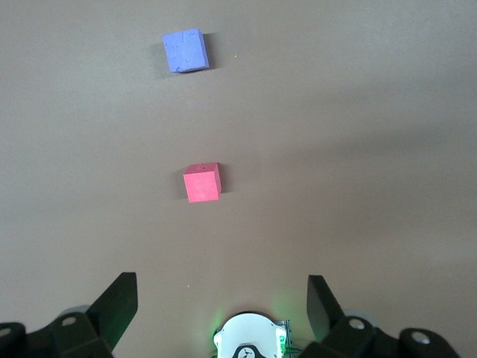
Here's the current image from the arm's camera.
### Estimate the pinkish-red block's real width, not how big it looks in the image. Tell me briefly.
About 66 millimetres across.

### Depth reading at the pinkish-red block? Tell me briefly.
I'd say 550 millimetres.

